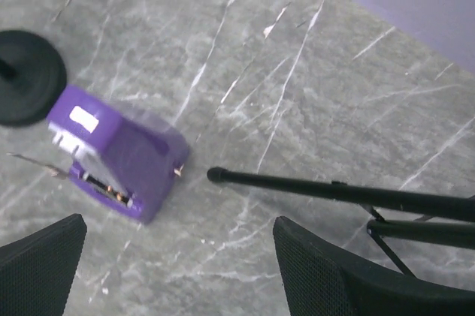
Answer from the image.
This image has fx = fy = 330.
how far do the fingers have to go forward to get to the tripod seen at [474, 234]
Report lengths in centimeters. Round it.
4 centimeters

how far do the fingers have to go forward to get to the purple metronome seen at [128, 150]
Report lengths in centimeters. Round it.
7 centimeters

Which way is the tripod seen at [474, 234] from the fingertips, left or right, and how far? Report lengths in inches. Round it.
8 inches right

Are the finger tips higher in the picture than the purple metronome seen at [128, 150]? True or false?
False

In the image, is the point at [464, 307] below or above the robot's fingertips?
Below

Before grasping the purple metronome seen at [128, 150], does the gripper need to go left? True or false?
True

